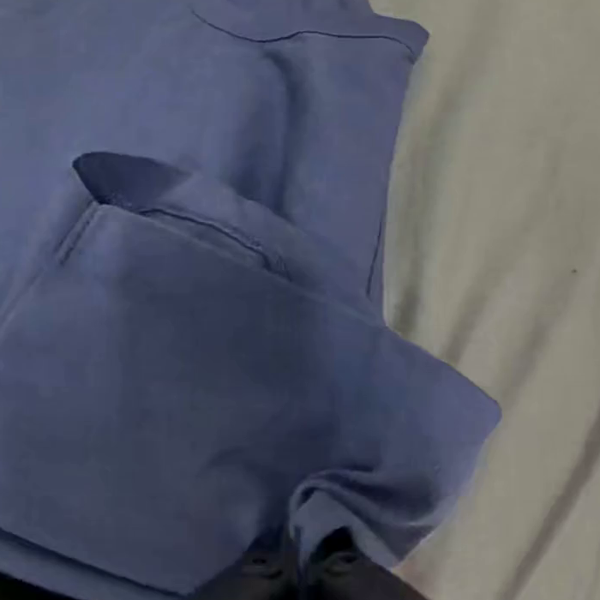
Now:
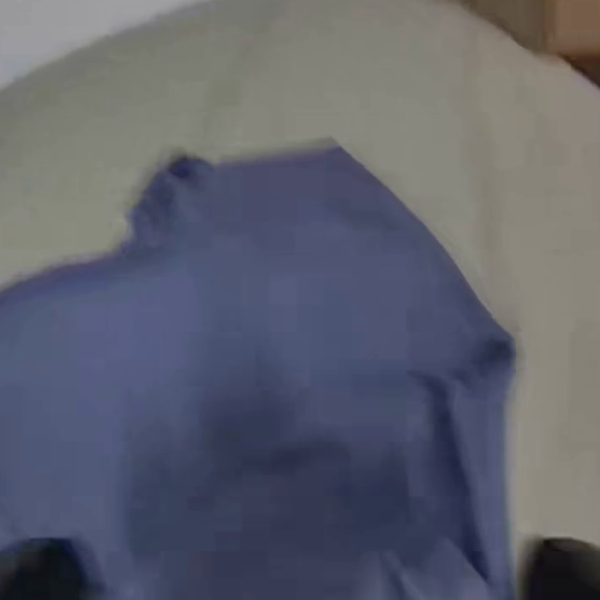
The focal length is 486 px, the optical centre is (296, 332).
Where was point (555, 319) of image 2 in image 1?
[478, 6]
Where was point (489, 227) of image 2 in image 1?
out of view
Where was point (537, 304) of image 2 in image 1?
out of view
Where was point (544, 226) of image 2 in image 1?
out of view
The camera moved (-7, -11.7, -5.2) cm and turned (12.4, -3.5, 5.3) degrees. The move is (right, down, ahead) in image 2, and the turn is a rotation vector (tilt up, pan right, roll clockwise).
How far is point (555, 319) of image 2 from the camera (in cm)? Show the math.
Match in image 1: (478, 6)
Lens distortion: too large to triangulate
Depth ≈ 27.5 cm
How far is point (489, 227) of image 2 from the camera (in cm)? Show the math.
Match in image 1: out of view, so can't triangulate
Depth ≈ 32.5 cm
